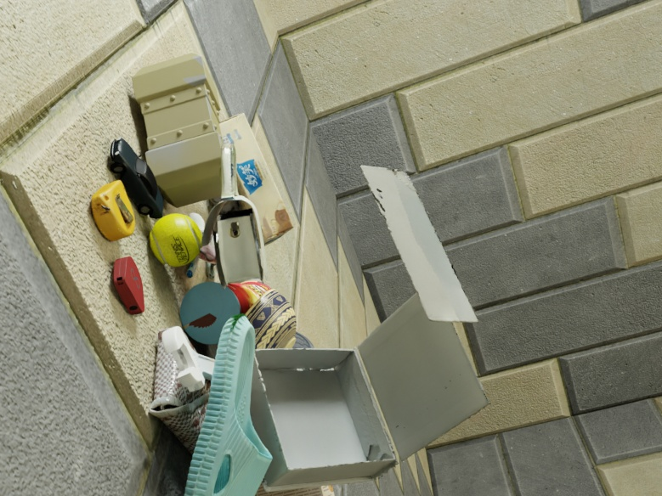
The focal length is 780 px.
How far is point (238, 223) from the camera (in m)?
0.95
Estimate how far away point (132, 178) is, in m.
0.94
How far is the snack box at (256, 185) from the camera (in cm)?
132.8
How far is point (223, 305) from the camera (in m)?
1.05
